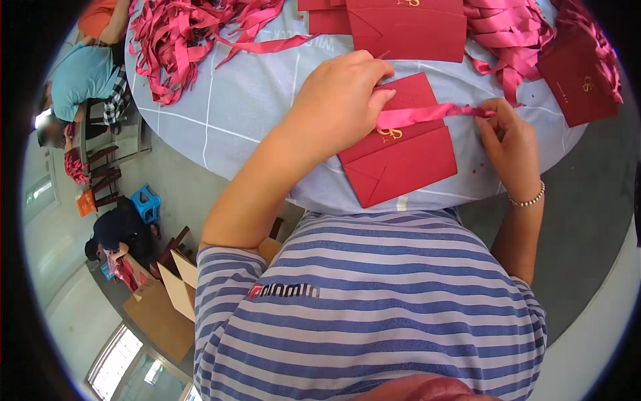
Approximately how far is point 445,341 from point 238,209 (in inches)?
8.60

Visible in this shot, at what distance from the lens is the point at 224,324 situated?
5.39 inches

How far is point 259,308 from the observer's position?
0.492ft

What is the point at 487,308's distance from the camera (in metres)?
0.128

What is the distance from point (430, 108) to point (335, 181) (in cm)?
15.3

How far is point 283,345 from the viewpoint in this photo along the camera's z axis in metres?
0.122

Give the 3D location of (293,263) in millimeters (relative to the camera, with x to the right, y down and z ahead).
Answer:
(-43, 59, 185)

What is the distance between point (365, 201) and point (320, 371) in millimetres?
208

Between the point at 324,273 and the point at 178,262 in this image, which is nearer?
the point at 324,273

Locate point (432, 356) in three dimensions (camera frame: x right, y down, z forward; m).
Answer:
(0.065, 0.108, 0.100)

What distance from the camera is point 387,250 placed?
7.41 inches

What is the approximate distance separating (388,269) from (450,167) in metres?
0.160

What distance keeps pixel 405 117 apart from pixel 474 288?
0.634 ft

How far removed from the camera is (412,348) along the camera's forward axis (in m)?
0.108

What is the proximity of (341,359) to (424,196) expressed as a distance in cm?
22.1

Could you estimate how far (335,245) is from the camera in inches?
7.70

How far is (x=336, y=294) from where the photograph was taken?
0.160 meters

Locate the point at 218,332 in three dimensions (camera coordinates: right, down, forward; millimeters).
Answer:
(-105, 115, 129)

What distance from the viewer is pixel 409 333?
0.388 feet
